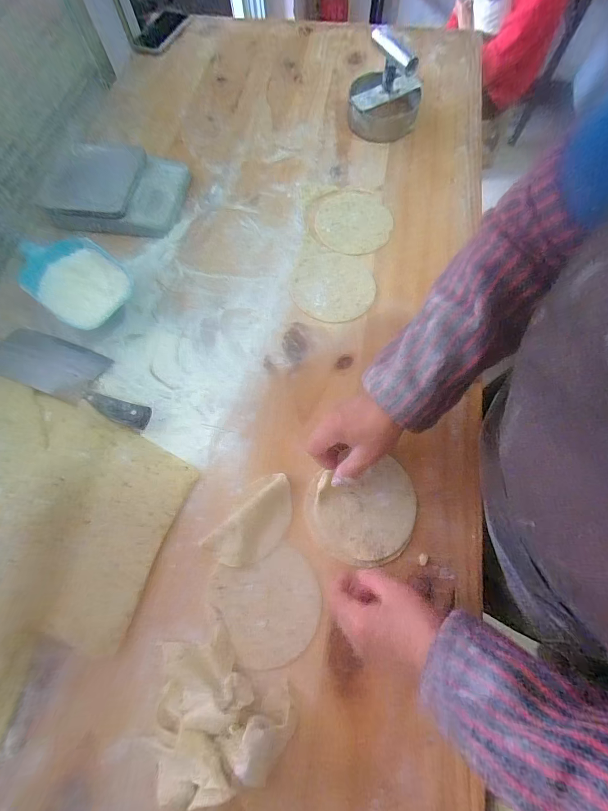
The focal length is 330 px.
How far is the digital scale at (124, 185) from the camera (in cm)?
57.8
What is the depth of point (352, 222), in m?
0.573
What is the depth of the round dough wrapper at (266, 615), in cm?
38.8
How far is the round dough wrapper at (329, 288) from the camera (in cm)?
53.4
